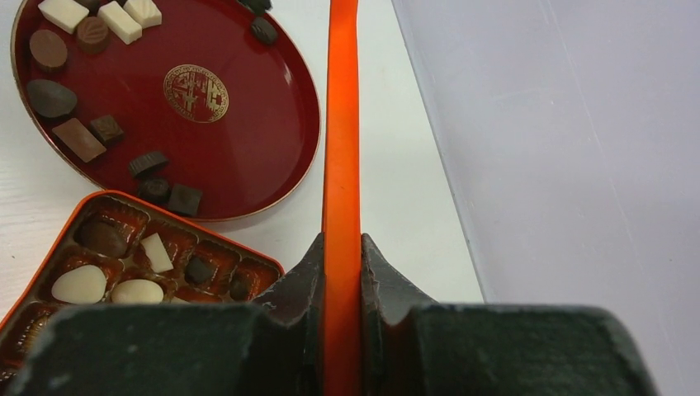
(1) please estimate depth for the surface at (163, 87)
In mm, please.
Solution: 376 mm.
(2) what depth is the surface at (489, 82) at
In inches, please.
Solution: 24 in.
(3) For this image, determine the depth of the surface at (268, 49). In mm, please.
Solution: 475 mm.
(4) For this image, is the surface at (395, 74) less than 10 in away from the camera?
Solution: Nope.
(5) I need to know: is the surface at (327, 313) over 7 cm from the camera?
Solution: Yep.
